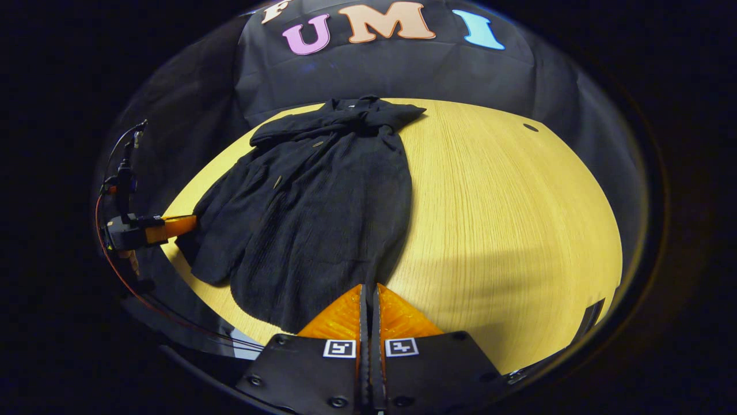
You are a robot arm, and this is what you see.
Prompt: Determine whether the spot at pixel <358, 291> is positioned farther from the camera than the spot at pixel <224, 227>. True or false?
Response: False.

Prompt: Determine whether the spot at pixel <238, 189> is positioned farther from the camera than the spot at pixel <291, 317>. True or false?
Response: True.

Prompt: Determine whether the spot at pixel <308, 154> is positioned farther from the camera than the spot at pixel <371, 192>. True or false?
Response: True.

